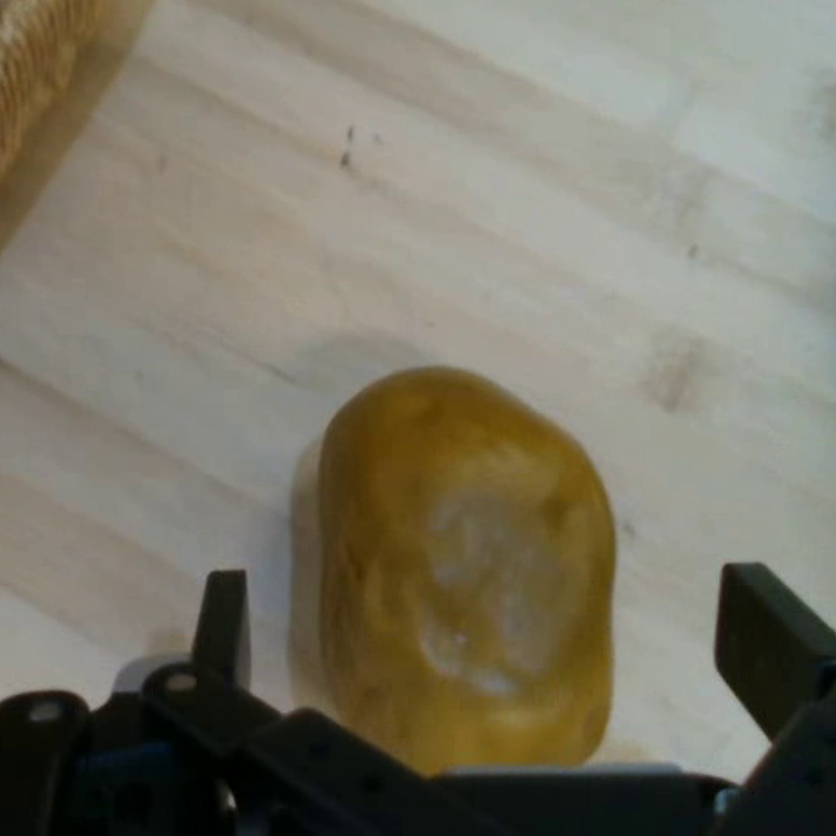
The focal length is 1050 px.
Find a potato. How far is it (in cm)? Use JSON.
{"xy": [467, 565], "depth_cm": 20.2}
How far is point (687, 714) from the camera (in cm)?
24.3
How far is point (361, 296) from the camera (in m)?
0.274
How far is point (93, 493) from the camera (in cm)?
25.6
